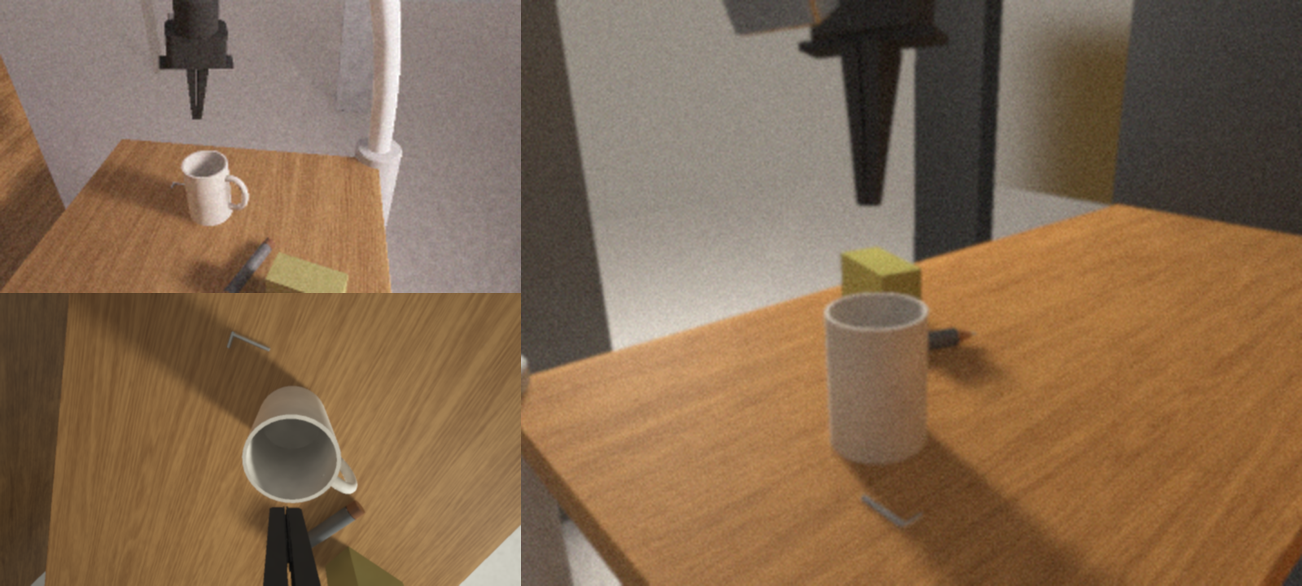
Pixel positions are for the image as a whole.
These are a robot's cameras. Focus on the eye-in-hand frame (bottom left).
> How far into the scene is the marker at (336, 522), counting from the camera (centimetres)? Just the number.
32.2
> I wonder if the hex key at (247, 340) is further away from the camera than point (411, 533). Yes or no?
No
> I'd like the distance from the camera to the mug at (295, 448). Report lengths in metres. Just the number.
0.307
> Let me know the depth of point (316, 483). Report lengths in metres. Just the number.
0.222
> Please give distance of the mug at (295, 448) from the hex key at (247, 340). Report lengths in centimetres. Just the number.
12.6
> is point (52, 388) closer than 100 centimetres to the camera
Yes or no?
Yes
